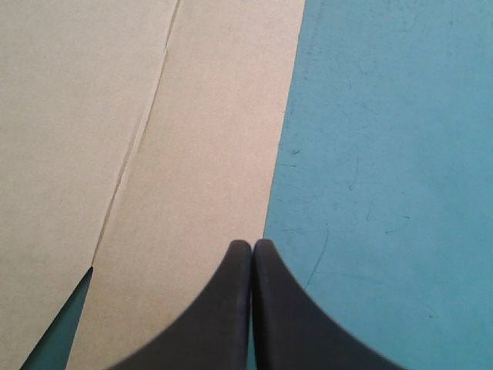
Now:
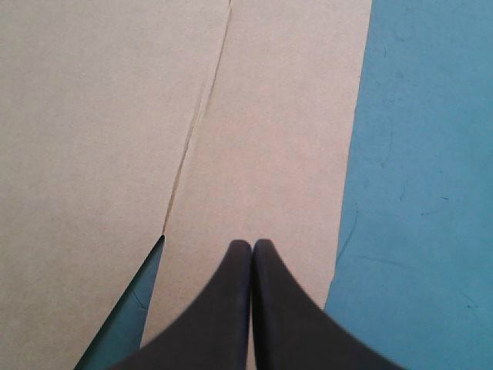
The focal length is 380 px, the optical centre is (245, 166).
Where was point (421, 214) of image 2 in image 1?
[386, 232]
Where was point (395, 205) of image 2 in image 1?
[362, 224]
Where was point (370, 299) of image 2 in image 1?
[340, 312]
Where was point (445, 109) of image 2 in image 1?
[406, 136]
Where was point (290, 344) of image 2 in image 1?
on the gripper
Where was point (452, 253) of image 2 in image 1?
[415, 268]
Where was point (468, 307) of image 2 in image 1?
[431, 317]
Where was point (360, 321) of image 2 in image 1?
hidden
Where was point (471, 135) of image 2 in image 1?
[430, 159]
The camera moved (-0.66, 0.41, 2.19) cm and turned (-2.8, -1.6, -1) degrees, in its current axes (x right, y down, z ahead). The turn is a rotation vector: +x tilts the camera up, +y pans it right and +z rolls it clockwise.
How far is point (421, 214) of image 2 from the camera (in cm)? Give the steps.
Match in image 1: (386, 232)
Lens distortion: small
Corrected for the turn = (386, 232) rotated by (2.8, 1.6, 1) degrees = (396, 216)
Parallax in x = 396 - 421 = -25 px
Pixels from centre = 396 - 245 = 151 px
Depth = (focal length * move right - pixels from centre * move ahead) / parallax = (380 * (-0.66) - 151 * 2.19) / (-25) = (-250.8 - 330.69) / (-25) = -581.49 / (-25) = 23.3 cm
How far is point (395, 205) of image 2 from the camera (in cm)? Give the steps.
Match in image 1: (362, 224)
Lens distortion: small
Corrected for the turn = (362, 224) rotated by (2.8, 1.6, 1) degrees = (372, 208)
Parallax in x = 372 - 395 = -23 px
Pixels from centre = 372 - 245 = 127 px
Depth = (focal length * move right - pixels from centre * move ahead) / parallax = (380 * (-0.66) - 127 * 2.19) / (-23) = (-250.8 - 278.13) / (-23) = -528.93 / (-23) = 23.0 cm
